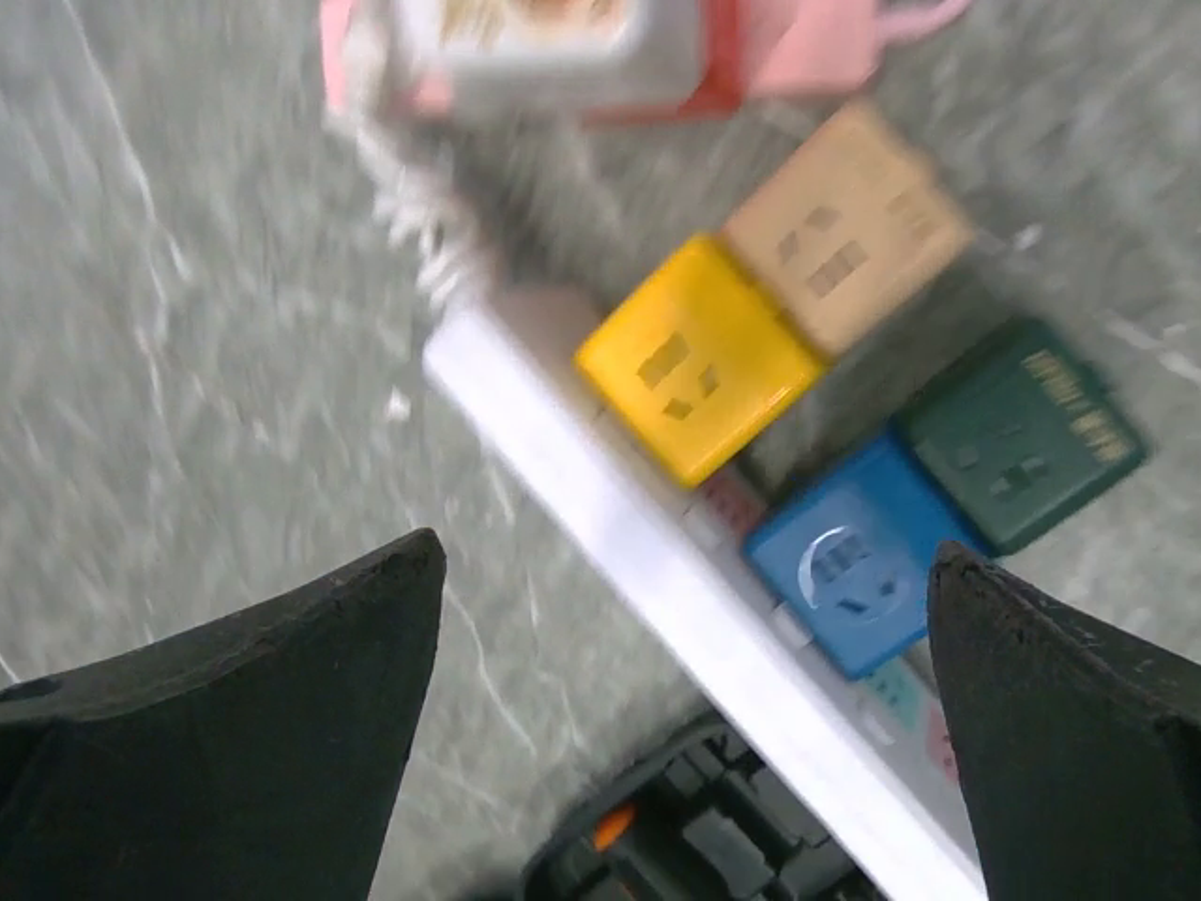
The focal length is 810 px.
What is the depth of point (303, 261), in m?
0.341
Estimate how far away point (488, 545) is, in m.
0.345
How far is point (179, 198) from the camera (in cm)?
34.7
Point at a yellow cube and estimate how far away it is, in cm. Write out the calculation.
Location: (695, 361)
Opposite edges: (627, 423), (768, 296)
Size in pixels = √((768 - 627)² + (423 - 296)²) = 190 px
Real size ≈ 6.0 cm
Distance = focal length × real size / size in pixels = 810 × 6.0 / 190 = 25.6 cm
